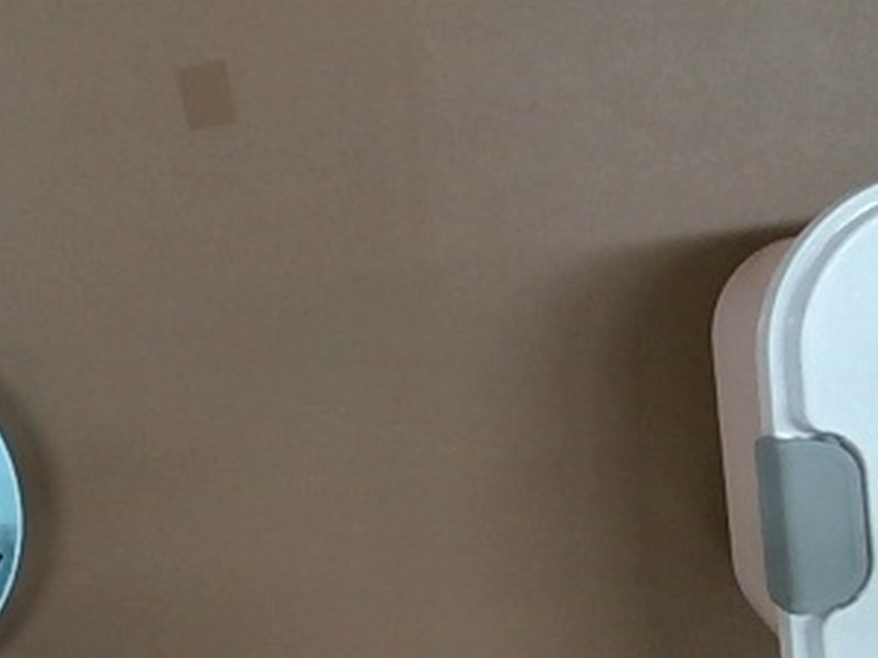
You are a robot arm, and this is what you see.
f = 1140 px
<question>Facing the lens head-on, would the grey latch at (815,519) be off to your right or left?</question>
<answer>Left</answer>
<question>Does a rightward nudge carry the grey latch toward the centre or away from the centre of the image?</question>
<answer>Away from the centre</answer>
